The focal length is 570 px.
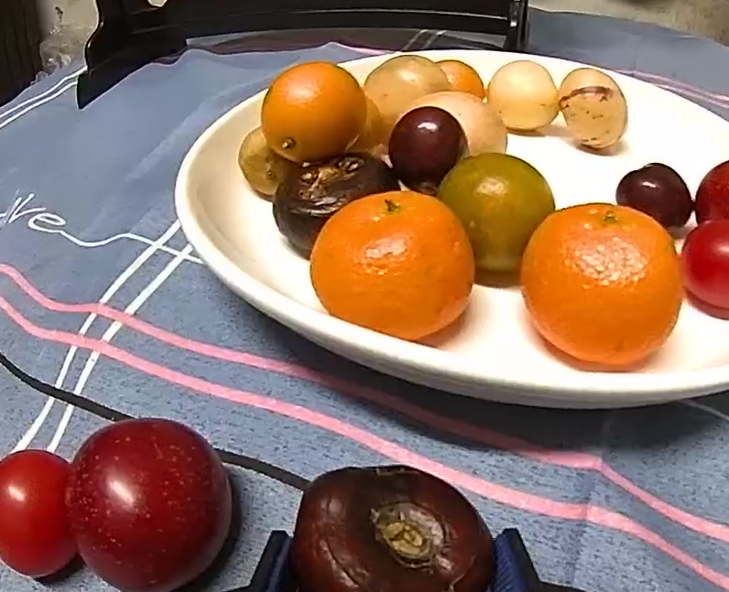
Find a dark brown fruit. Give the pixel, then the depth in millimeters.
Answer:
(393, 556), 100 millimeters

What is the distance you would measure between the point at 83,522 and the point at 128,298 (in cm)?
10.4

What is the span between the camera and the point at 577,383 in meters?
0.109

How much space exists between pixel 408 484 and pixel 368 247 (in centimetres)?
6.1

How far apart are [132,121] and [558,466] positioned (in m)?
0.326

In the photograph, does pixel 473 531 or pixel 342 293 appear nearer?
pixel 473 531

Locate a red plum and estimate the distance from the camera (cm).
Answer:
[150,506], 10.2 cm

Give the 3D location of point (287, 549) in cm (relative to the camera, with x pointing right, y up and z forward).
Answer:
(-1.6, -5.1, 10.6)

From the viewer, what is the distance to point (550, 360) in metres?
0.151

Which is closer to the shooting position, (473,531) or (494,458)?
(473,531)

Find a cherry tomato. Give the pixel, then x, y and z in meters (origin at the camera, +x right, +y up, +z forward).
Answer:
[27, 511], at (-0.083, -0.047, 0.111)

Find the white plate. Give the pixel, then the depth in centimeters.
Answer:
[498,384], 11.4 centimeters

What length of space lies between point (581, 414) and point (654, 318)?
3.2 centimetres

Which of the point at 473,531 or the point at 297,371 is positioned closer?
the point at 473,531

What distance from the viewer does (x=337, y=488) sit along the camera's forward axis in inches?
4.36

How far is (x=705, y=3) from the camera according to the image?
75.2cm

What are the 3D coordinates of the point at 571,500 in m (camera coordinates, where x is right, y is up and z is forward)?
(0.049, -0.047, 0.119)

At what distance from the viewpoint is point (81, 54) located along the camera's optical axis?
1275 mm

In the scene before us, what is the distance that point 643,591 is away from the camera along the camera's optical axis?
0.097 meters

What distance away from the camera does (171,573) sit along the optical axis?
10.2cm

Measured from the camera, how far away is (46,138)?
1.187 feet
